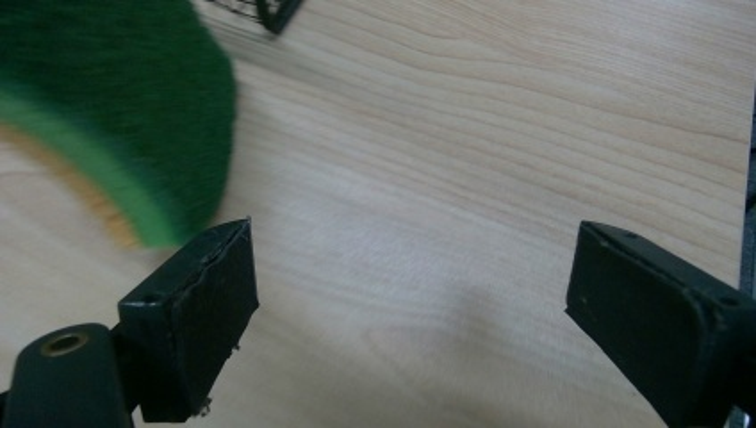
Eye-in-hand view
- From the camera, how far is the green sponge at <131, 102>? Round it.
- 10 centimetres
